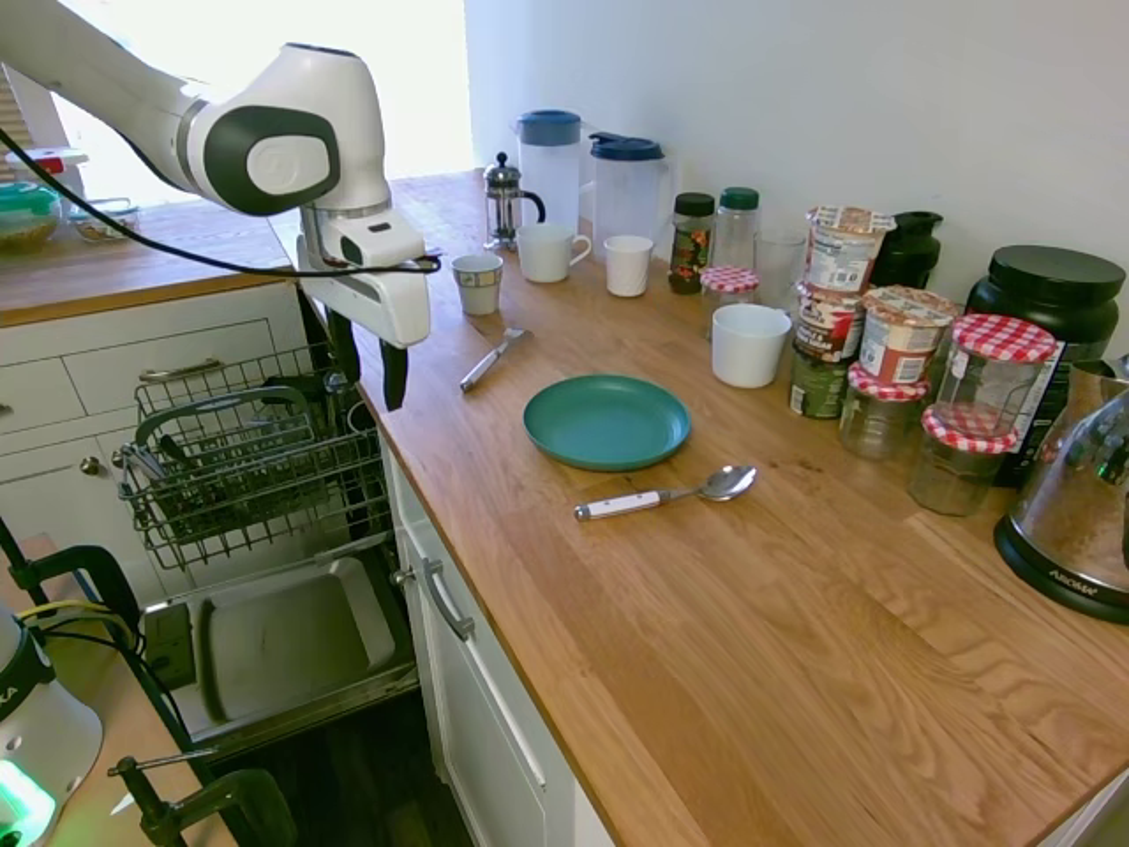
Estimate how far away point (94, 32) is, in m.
0.53
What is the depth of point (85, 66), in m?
0.53
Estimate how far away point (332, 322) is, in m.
0.77
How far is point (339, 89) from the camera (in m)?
0.58
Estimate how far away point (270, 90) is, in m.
0.55
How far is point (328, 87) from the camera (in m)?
0.57
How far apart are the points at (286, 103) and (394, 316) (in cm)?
19.2
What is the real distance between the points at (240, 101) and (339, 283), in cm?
19.9
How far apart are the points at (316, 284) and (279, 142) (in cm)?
21.5
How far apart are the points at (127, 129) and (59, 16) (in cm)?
9.0
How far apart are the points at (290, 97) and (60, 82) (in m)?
0.17
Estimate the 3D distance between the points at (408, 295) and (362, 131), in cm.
14.6
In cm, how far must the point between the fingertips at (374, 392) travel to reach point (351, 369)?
4.3
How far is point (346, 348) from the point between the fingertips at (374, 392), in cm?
5.9
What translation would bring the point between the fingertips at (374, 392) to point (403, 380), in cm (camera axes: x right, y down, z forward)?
4.3, -1.1, -4.6
